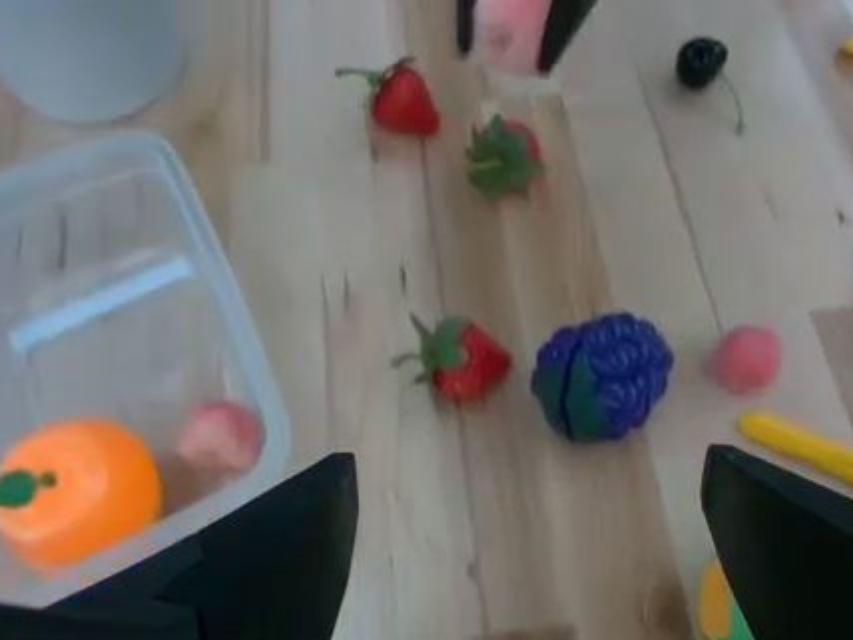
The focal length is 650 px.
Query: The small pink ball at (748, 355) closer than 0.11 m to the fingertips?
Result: No
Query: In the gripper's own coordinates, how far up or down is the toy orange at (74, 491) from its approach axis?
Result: The TCP, moving up or down in the tool frame to center on the toy orange at (74, 491), needs to go 5.5 cm down.
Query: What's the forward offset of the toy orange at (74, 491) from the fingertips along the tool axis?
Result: About 8.6 cm, forward only.
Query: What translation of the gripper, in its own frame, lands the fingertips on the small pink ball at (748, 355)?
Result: Move the gripper 10.3 cm to the right, 3.1 cm down and 15.3 cm forward.
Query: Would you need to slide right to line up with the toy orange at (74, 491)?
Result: No
